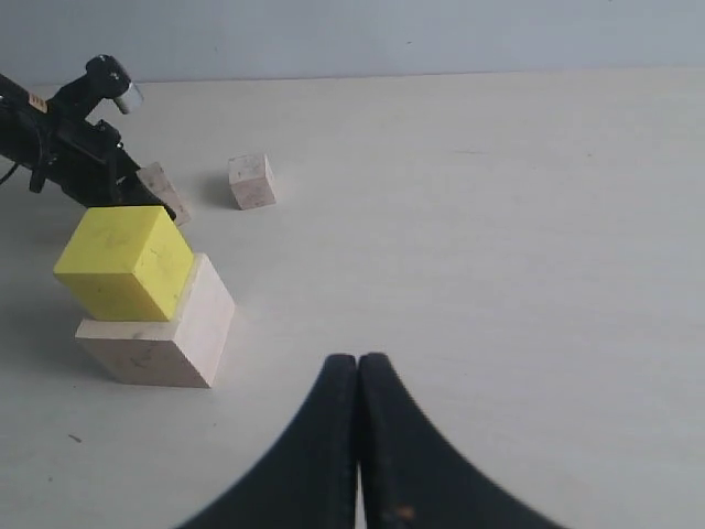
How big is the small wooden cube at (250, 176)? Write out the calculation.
Actual size: about 5.5 cm
Edge pixels: (245, 155), (257, 207)
Size in the image = sqrt((257 - 245)^2 + (207 - 155)^2) = 53 px
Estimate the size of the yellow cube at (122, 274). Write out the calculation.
Actual size: about 8.4 cm
Edge pixels: (122, 320), (124, 207)
Size in the image = sqrt((124 - 122)^2 + (320 - 207)^2) = 113 px
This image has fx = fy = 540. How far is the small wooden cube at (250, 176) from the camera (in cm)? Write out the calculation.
Distance from the camera = focal length * actual size / size in the image = 540 * 5.5 / 53 = 56.0 cm
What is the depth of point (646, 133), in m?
0.552
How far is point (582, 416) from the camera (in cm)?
39.0
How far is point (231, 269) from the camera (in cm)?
53.0
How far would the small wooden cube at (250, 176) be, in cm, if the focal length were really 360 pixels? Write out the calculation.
Distance from the camera = focal length * actual size / size in the image = 360 * 5.5 / 53 = 37.4 cm
